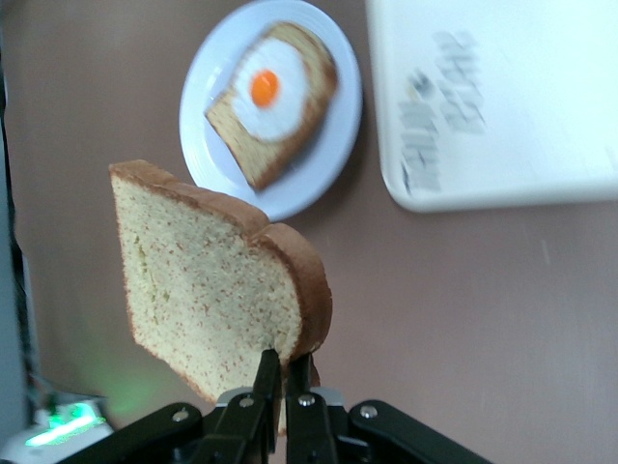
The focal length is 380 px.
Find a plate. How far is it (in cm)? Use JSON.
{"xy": [316, 166], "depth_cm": 35.3}
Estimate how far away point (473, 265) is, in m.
0.315
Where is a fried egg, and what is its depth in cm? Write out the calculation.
Location: (271, 86)
Opposite edges: (260, 139), (281, 40)
Size in the image = sqrt((281 - 260)^2 + (139 - 40)^2) = 101 px
Real size: about 9.1 cm
Depth = focal length * real size / size in the image = 380 * 9.1 / 101 = 34.2 cm
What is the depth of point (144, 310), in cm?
21.3
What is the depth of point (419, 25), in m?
0.327
